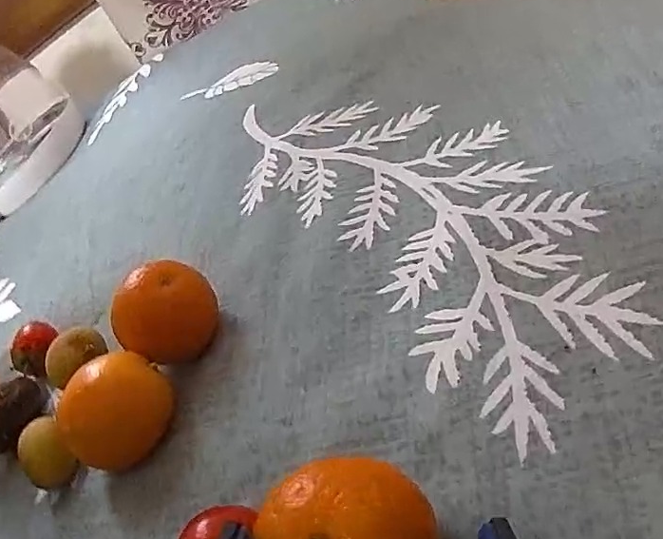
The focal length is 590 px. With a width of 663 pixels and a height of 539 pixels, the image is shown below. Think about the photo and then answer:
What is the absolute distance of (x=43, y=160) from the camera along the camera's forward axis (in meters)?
0.525

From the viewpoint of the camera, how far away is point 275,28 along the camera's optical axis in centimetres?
45.4

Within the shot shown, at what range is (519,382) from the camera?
0.138 meters

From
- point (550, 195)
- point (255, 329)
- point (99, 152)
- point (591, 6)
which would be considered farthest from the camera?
point (99, 152)

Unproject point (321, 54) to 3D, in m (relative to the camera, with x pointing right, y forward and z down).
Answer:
(-0.008, 0.356, -0.137)

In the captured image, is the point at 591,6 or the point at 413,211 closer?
the point at 413,211

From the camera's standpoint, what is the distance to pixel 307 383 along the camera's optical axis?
0.561ft

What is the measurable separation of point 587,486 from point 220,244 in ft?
0.610

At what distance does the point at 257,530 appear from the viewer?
0.110 meters

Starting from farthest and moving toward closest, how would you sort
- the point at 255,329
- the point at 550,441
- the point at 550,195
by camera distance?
the point at 255,329, the point at 550,195, the point at 550,441

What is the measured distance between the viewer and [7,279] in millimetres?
386

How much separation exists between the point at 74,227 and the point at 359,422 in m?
0.296

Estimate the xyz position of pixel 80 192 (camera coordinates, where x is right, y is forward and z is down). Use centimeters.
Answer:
(-19.1, 41.8, -6.5)

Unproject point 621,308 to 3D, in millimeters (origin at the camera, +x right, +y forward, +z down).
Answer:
(75, 138, 8)

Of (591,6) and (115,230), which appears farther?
(115,230)

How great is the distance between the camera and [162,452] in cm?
18.2

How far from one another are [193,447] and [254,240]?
0.094m

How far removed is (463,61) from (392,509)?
0.231 meters

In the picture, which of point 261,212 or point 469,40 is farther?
point 469,40

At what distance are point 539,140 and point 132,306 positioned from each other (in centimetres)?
15.7

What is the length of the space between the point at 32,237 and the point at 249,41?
0.232 m

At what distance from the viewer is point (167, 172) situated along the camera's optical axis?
0.342m

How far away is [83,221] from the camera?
369 millimetres
